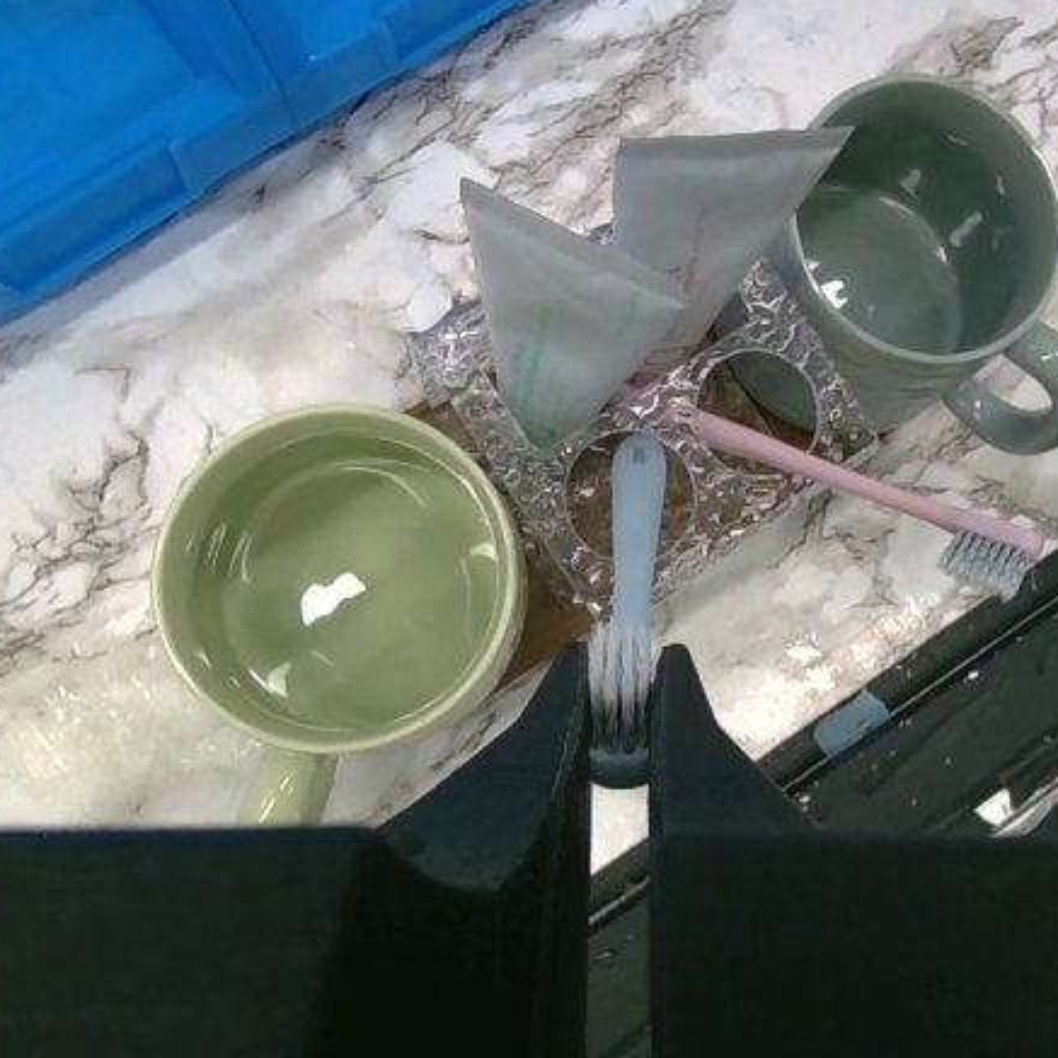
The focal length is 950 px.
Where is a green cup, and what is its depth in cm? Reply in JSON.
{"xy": [340, 570], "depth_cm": 32.4}
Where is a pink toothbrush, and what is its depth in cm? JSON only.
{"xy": [991, 553], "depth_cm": 22.3}
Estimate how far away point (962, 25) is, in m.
0.423
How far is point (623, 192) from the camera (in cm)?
20.4
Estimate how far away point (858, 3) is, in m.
0.414
